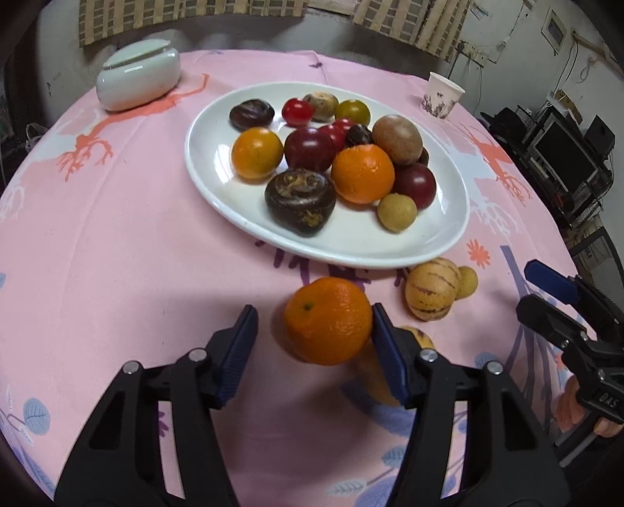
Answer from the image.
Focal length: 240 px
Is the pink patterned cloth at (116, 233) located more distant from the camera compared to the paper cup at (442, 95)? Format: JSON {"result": false}
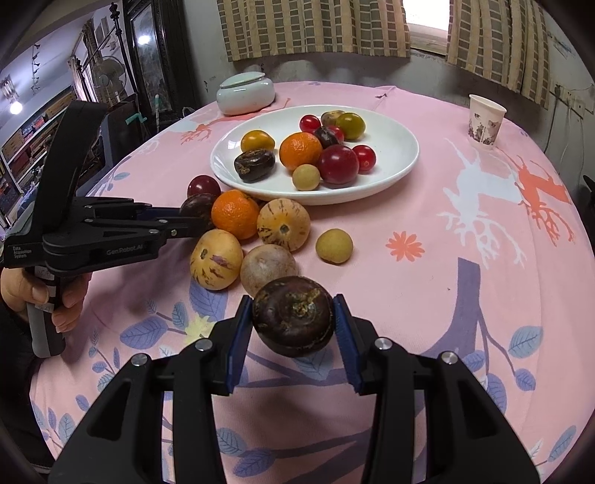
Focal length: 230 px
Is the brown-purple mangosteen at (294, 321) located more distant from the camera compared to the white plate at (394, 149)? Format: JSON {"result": false}
